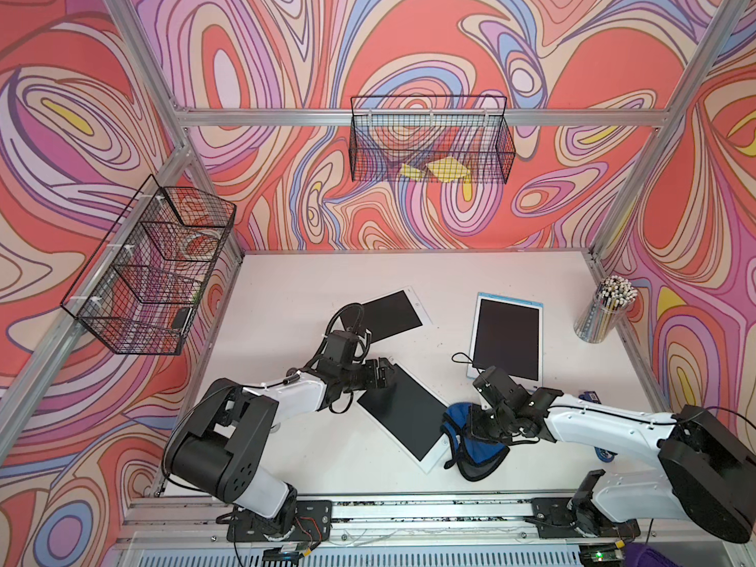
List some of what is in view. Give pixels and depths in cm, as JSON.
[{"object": "yellow sticky notes", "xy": [445, 168], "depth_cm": 92.3}]
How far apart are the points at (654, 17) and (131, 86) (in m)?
1.10
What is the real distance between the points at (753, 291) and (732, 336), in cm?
10.3
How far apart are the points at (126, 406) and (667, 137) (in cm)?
138.6
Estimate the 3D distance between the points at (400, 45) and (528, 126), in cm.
37.9
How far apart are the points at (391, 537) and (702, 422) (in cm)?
58.2
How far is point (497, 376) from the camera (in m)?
0.70
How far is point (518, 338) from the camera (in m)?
1.03
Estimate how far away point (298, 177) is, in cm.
106.3
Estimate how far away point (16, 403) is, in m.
0.52
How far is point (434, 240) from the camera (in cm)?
125.4
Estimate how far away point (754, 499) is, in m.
0.43
